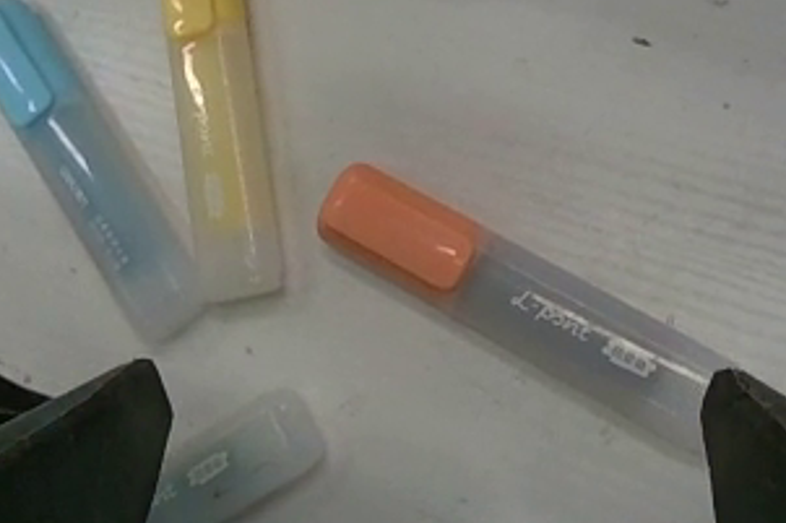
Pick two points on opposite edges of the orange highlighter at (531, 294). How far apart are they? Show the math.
Actual span ≈ 2.4 cm
Edge pixels: (501, 346), (550, 263)
Span in pixels = sqrt((550 - 501)^2 + (346 - 263)^2) = 96 px
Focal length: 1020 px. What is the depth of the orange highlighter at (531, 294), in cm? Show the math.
Depth = focal length * actual span / span in pixels = 1020 * 2.4 / 96 = 25.5 cm
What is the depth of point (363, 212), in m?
0.262
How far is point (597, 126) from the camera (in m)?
0.265
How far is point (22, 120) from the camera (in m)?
0.292
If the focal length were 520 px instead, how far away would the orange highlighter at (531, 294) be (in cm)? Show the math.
Depth = focal length * actual span / span in pixels = 520 * 2.4 / 96 = 13.0 cm
